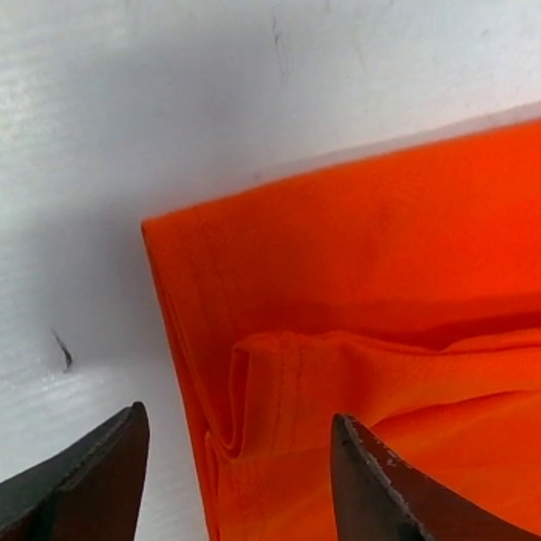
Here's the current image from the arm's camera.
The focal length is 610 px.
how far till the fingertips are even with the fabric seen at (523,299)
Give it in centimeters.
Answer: That'd be 6.6cm.
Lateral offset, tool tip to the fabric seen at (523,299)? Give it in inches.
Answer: Maybe 3.7in right.
